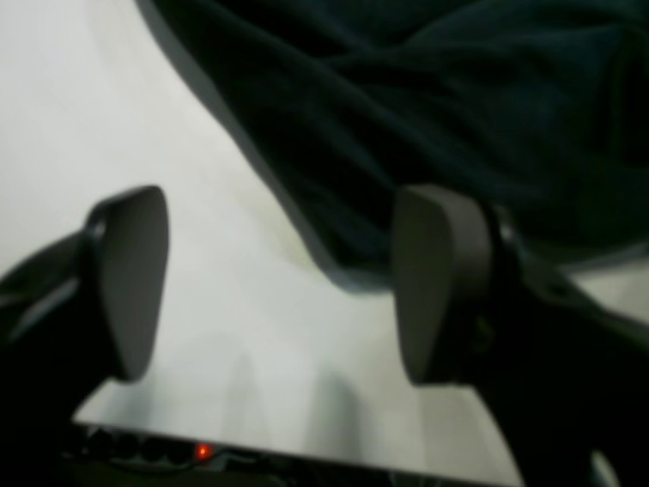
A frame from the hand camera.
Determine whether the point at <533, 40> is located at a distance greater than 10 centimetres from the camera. Yes
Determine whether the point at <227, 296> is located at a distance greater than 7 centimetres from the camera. Yes
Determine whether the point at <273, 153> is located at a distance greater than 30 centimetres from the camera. No
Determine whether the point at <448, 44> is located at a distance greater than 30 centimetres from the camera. No
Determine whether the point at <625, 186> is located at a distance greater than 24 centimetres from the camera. No
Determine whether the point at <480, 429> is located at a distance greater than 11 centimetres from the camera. Yes
